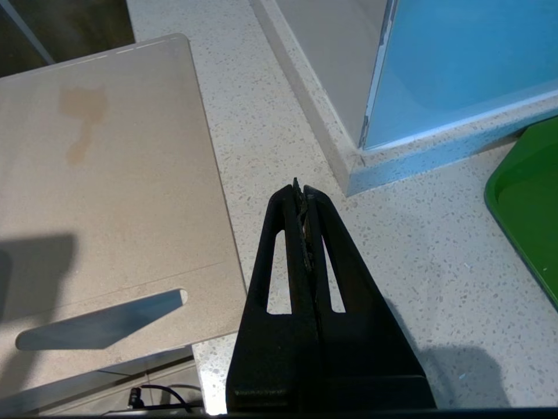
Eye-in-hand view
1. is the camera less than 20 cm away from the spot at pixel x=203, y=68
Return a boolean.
false
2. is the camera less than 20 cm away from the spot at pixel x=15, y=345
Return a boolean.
false
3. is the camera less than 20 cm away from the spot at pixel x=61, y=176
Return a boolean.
false
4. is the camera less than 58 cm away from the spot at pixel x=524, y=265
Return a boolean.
true
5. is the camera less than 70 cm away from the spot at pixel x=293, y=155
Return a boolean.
true
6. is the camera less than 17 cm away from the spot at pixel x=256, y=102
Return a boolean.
false
